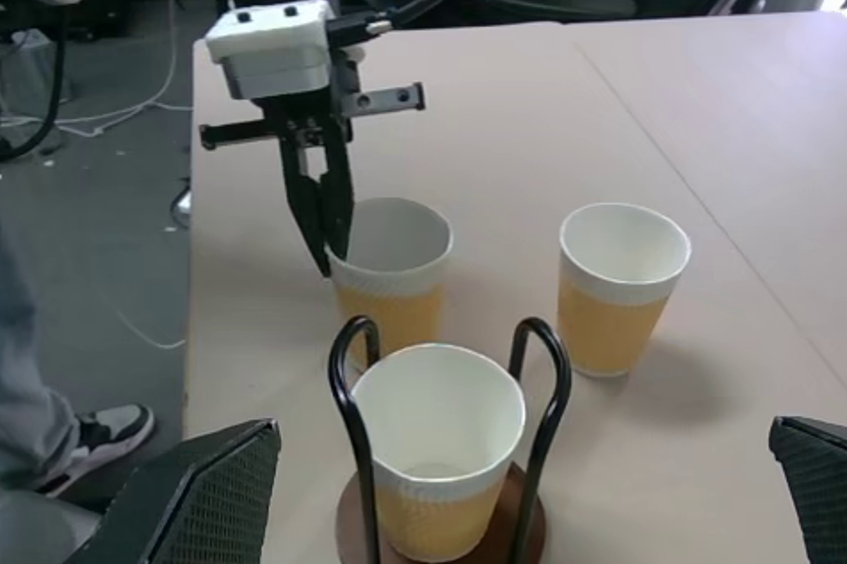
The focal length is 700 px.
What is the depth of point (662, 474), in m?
0.39
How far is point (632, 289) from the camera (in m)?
0.37
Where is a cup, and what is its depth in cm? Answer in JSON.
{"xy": [625, 253], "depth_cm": 42.2}
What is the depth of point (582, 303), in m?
0.39
